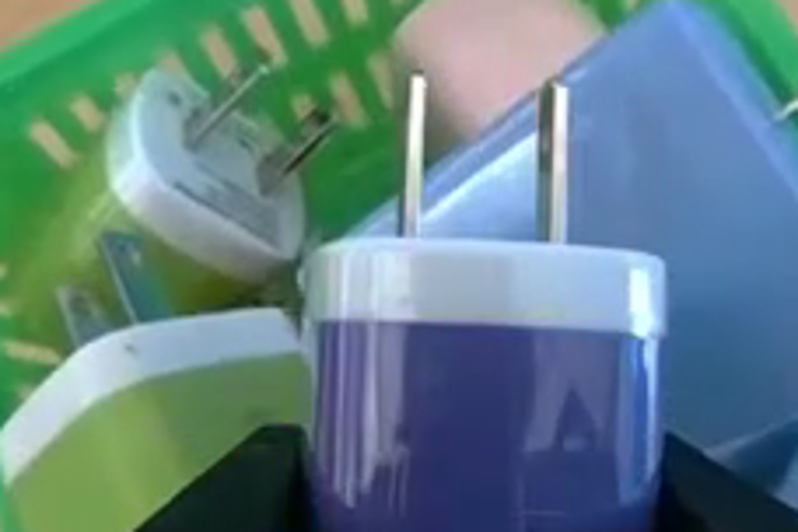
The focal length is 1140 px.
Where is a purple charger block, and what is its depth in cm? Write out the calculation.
Position in the image: (484, 341)
Endpoints: (312, 461), (654, 472)
Apparent size = sqrt((654 - 312)^2 + (472 - 461)^2) = 342 px
Actual size: about 2.7 cm
Depth = focal length * actual size / apparent size = 1140 * 2.7 / 342 = 9.0 cm
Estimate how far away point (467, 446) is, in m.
0.087
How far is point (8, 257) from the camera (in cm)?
16.4
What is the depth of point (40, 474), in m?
0.126
